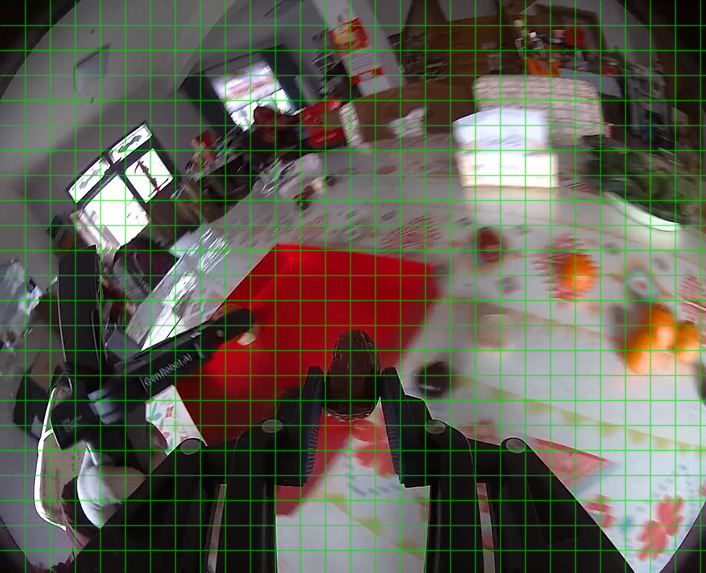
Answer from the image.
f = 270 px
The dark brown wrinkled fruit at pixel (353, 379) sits 115 mm from the camera.
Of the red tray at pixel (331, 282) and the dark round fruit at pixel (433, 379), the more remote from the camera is the red tray.
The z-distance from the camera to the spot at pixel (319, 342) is 261 mm.
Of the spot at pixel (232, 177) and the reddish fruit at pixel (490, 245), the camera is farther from the spot at pixel (232, 177).
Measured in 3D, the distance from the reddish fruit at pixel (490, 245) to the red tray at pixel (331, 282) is 178 mm.
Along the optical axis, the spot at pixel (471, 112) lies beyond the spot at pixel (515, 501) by 581 mm.
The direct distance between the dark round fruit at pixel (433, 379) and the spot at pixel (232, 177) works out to 4348 mm.
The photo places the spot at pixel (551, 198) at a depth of 262 mm.
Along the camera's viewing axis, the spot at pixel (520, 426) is 142 mm out.
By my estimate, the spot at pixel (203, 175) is 3596 mm from the camera.
